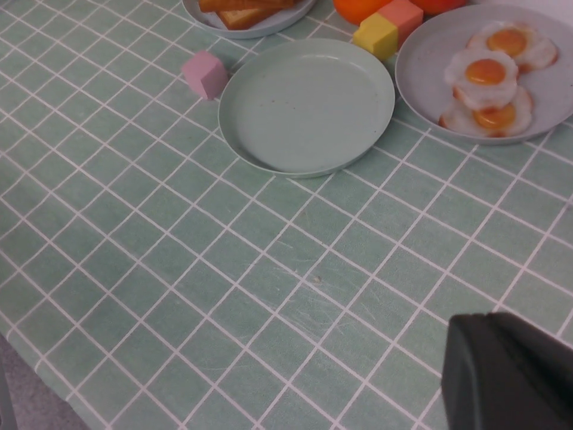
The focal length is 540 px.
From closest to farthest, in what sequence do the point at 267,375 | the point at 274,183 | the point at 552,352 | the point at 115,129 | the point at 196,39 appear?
the point at 552,352
the point at 267,375
the point at 274,183
the point at 115,129
the point at 196,39

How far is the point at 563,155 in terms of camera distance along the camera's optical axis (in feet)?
1.690

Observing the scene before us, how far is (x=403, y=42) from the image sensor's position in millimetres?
606

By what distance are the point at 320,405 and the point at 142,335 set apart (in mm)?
171

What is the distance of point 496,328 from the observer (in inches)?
4.00

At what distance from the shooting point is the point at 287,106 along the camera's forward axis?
593 mm

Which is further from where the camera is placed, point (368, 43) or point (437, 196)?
point (368, 43)

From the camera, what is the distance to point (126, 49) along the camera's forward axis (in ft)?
2.294

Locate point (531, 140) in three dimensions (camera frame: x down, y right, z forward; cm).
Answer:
(-7.1, 23.3, 52.9)

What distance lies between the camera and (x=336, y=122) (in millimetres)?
571

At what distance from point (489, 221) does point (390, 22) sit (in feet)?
0.806

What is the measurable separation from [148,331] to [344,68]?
1.148 ft

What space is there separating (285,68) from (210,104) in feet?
0.313

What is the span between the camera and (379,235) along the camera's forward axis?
0.501 m

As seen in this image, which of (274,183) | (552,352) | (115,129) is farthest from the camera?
(115,129)

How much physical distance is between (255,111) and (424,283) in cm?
26.3

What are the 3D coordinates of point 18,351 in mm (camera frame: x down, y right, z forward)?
(127, -248, 495)

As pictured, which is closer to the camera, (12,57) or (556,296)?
(556,296)

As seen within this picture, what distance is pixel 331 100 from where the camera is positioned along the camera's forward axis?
1.925 ft

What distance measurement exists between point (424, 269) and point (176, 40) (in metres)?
0.434

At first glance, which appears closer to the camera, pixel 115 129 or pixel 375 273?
pixel 375 273

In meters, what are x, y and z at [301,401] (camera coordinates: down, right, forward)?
(0.149, 0.012, 0.432)

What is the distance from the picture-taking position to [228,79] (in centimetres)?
63.9
